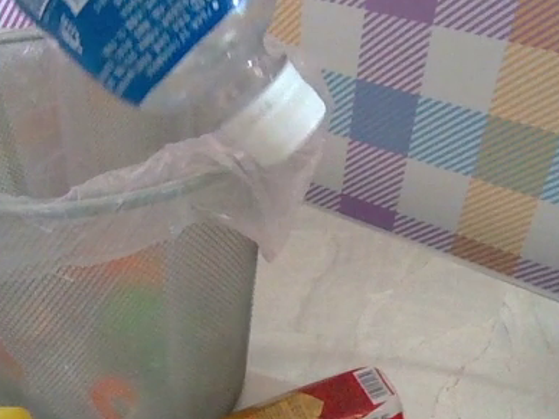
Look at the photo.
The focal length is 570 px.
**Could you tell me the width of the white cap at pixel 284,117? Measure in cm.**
The white cap at pixel 284,117 is approximately 2.1 centimeters in width.

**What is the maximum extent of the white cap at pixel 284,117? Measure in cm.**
In the real world, the longest dimension of the white cap at pixel 284,117 is about 3.0 centimeters.

